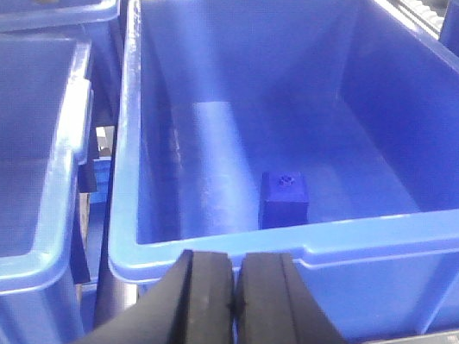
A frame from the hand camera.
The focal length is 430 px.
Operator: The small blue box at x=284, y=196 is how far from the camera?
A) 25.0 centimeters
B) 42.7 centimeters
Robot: B
